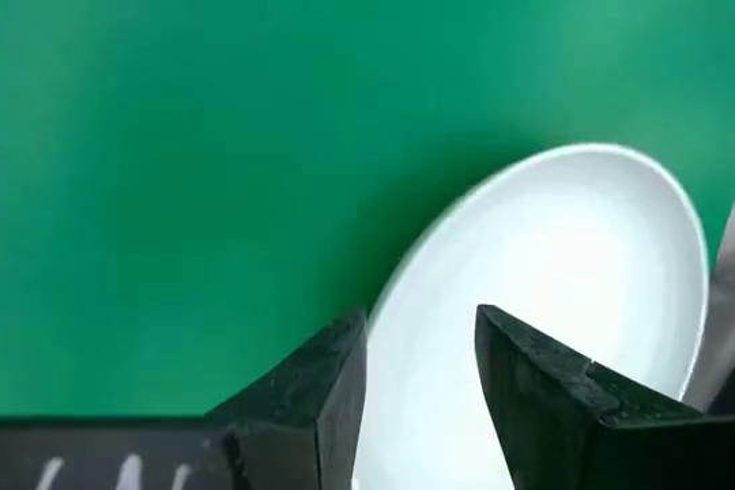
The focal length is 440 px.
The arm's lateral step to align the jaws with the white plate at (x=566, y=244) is 80 millimetres to the right.
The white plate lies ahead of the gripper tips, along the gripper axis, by 107 millimetres.
